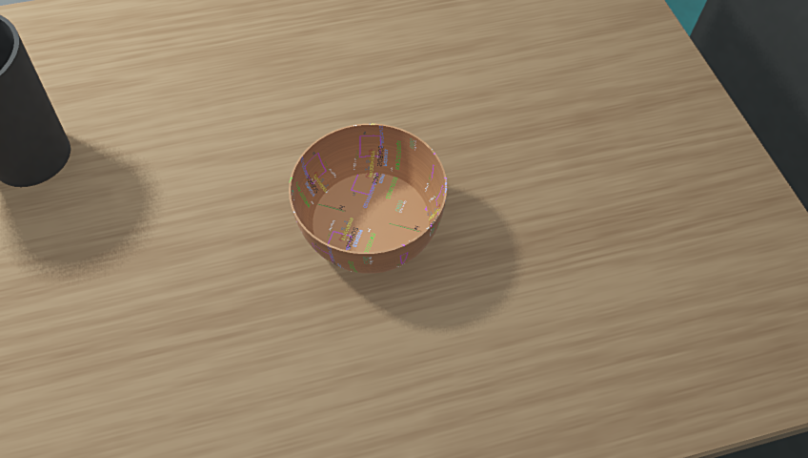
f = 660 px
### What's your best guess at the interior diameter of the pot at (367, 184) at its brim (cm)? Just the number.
10.3

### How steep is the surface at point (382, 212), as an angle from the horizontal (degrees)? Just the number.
0

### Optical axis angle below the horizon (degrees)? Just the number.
59

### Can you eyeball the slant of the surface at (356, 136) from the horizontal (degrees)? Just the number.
86

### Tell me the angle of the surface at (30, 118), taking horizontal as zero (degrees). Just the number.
83

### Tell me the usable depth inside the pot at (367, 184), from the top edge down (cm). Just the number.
4.5

